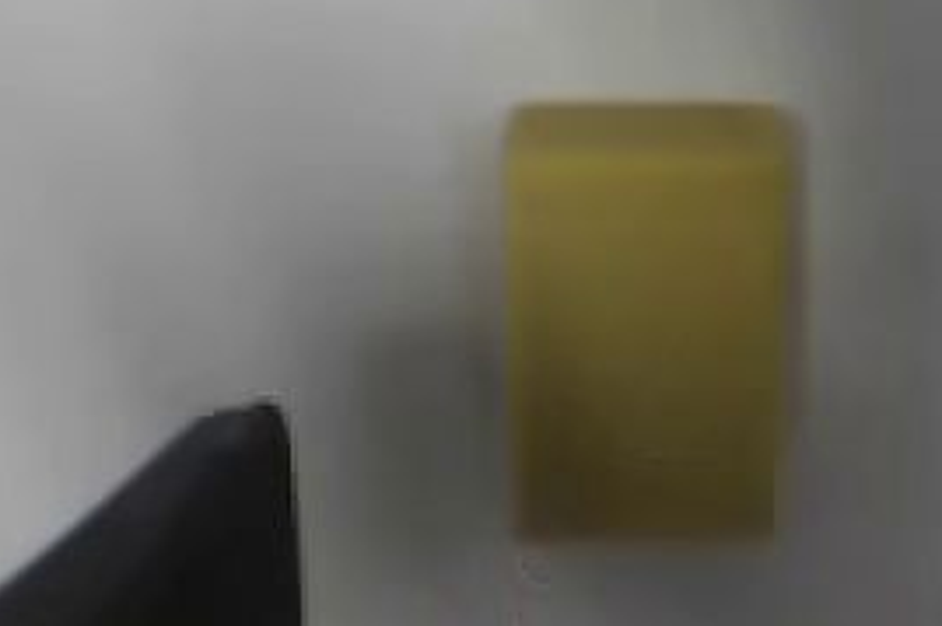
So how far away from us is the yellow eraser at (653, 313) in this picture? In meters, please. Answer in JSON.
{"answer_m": 0.129}
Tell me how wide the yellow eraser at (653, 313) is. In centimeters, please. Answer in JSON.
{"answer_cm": 2.2}
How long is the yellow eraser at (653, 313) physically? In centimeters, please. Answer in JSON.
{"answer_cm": 3.4}
